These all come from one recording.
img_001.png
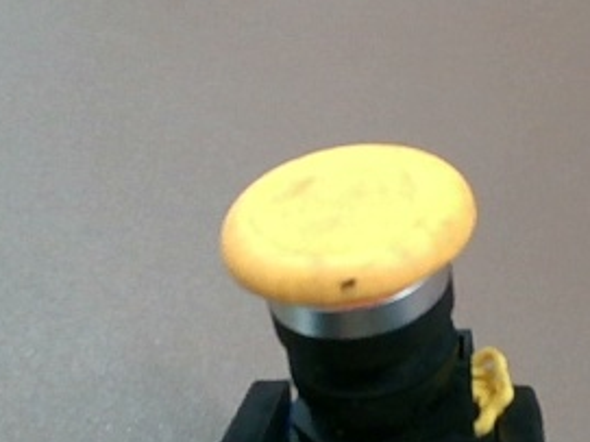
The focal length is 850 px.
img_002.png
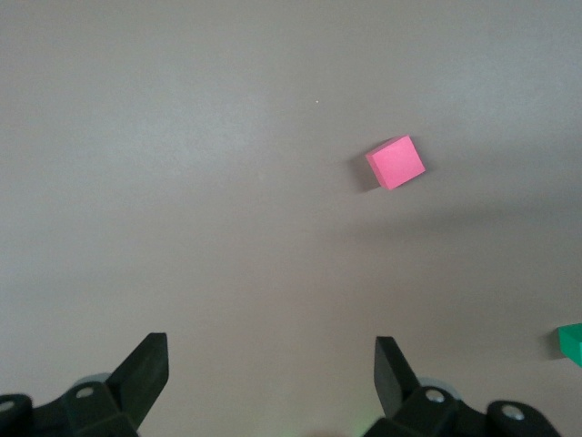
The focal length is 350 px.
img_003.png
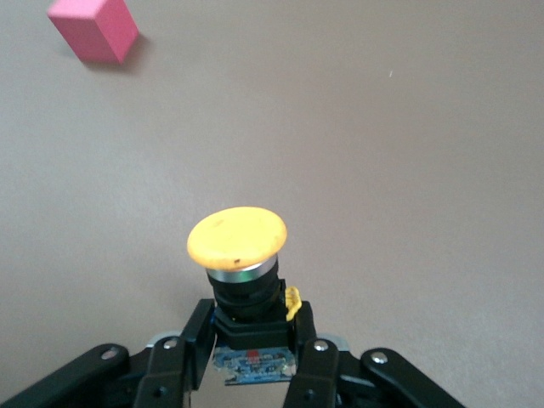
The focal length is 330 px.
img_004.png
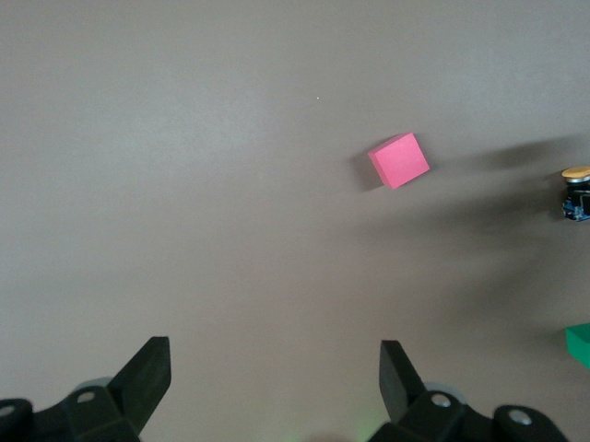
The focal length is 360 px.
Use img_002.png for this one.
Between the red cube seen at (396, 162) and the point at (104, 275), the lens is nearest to the red cube seen at (396, 162).
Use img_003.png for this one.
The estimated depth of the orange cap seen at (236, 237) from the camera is 0.123m.
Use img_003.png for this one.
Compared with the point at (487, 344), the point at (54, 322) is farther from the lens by 0.038m.
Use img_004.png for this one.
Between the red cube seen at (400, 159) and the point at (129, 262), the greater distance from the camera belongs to the point at (129, 262).
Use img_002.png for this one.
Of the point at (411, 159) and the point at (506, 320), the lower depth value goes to the point at (411, 159).
